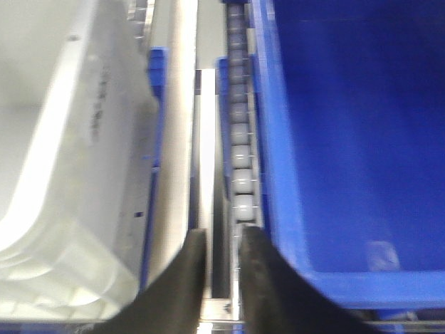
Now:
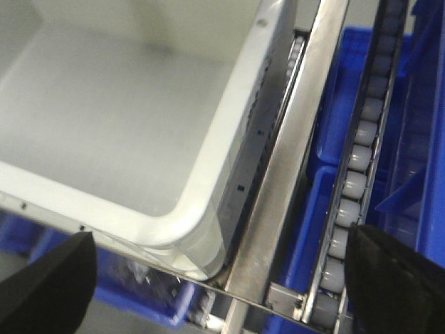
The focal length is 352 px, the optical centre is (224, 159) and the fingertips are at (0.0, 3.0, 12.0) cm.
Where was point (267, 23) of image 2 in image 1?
[79, 38]
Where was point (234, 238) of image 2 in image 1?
[143, 264]
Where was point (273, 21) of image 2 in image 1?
[84, 33]
